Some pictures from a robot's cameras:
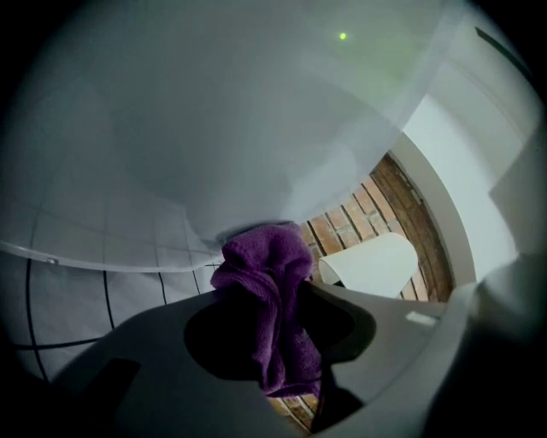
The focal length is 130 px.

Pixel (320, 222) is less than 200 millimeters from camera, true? No.
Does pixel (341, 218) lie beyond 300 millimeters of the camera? Yes.
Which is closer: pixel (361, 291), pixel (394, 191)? Pixel (361, 291).
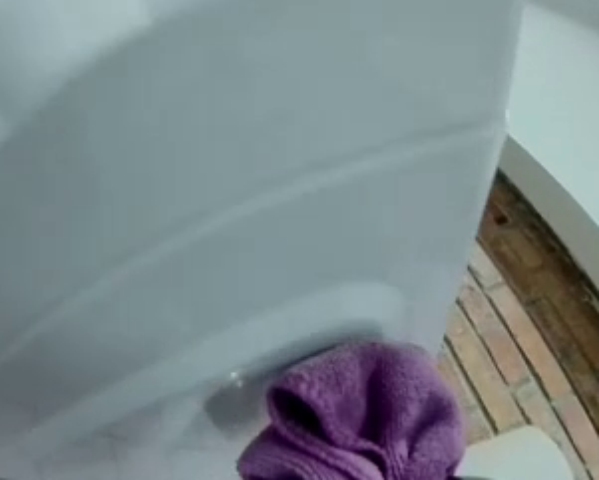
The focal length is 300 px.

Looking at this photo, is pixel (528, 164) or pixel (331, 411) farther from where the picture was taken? Pixel (528, 164).
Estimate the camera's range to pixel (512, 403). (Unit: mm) 347 millimeters.
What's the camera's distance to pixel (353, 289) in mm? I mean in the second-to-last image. 159 millimeters.
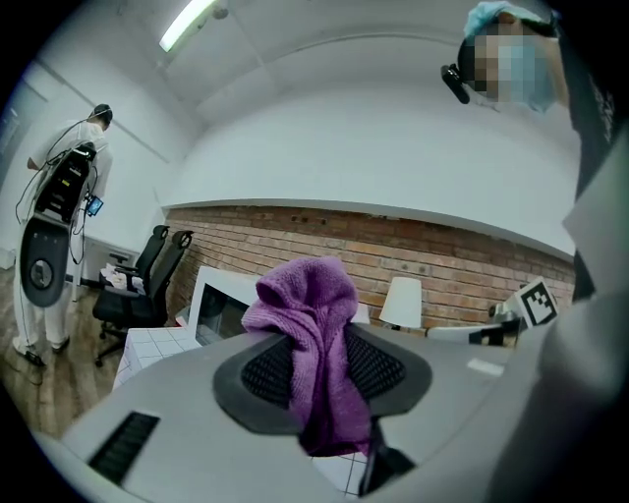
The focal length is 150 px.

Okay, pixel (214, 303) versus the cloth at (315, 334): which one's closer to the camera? The cloth at (315, 334).
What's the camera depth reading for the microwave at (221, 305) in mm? 297 millimeters.
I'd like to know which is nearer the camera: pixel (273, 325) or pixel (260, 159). Pixel (273, 325).
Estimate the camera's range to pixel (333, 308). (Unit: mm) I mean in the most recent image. 102 millimeters.
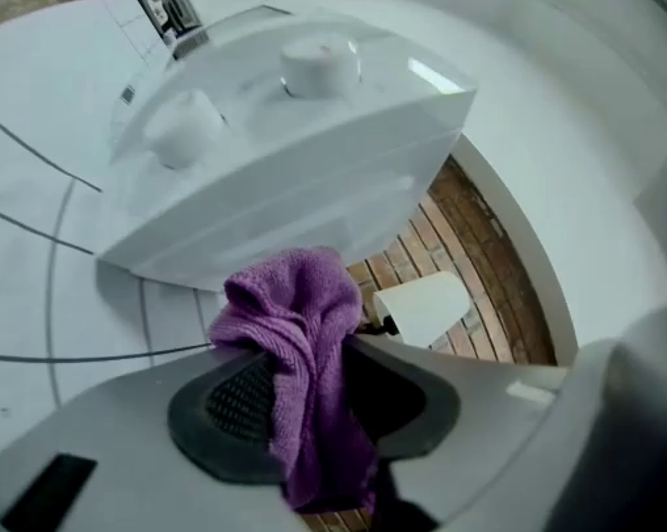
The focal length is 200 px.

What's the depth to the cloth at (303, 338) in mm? 88 millimeters.
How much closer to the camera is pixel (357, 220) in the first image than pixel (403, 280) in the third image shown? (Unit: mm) 150 millimeters.
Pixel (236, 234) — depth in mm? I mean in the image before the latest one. 1018 millimeters.
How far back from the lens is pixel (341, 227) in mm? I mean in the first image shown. 349 millimeters.
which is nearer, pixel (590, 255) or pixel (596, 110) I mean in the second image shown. Pixel (590, 255).
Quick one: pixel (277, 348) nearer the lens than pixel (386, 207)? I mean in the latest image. Yes.
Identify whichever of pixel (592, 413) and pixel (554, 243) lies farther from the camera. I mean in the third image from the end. Pixel (554, 243).
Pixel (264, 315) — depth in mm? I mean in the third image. 90 millimeters.
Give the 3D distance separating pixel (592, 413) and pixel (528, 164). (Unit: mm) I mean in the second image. 504 millimeters.
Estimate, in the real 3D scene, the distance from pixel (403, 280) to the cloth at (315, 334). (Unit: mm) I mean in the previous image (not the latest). 523 millimeters.
